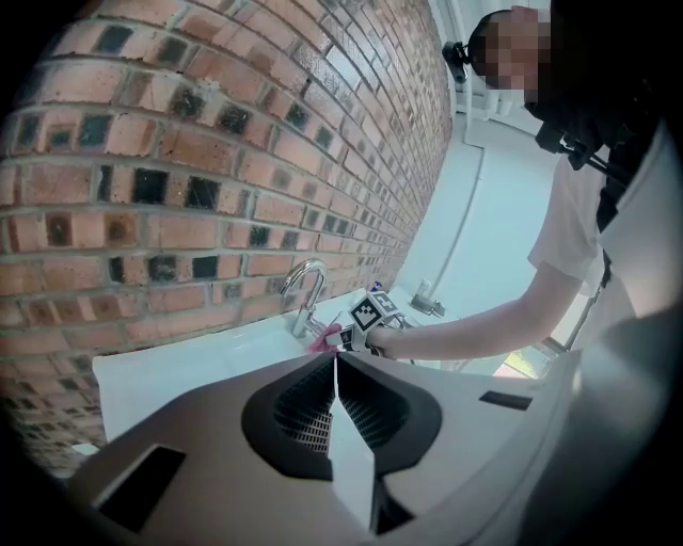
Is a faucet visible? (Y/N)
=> Y
